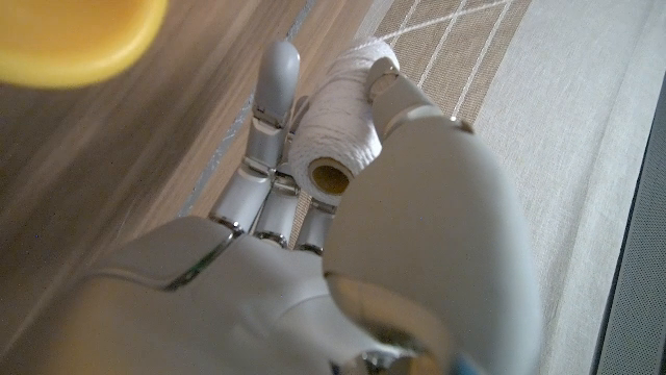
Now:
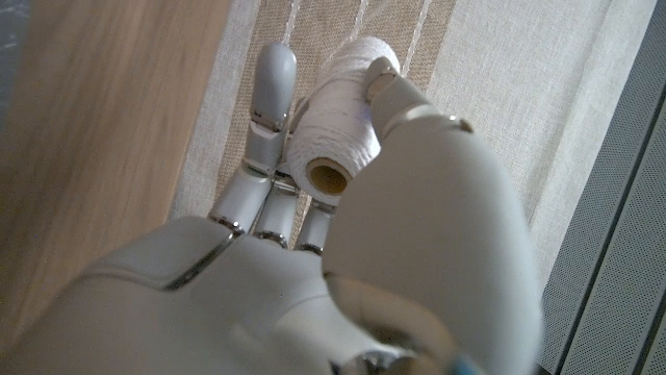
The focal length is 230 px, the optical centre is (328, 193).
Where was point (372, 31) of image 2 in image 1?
hidden
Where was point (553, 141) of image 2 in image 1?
[569, 239]
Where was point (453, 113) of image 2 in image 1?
hidden
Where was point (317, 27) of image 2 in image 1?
hidden
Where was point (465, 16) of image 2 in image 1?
[480, 133]
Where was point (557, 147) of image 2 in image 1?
[574, 245]
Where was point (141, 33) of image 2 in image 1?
hidden
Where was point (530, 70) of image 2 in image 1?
[538, 177]
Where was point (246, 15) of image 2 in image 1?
hidden
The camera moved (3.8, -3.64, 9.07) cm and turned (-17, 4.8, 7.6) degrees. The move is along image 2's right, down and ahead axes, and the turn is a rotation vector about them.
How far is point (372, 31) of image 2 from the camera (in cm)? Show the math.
Match in image 1: hidden, so can't triangulate
Depth ≈ 39.5 cm
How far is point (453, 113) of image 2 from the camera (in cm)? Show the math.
Match in image 1: hidden, so can't triangulate
Depth ≈ 43.0 cm
